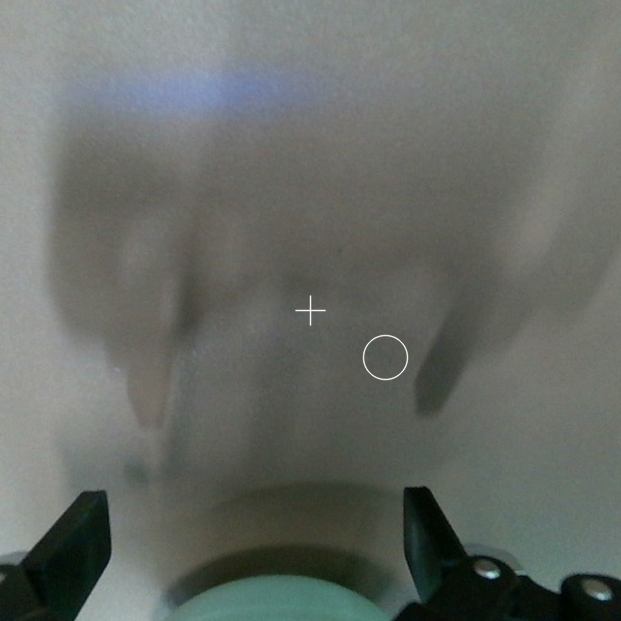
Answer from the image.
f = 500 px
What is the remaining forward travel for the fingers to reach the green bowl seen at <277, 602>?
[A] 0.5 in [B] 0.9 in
A
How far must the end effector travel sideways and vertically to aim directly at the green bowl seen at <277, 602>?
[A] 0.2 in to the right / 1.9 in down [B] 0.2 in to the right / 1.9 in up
A
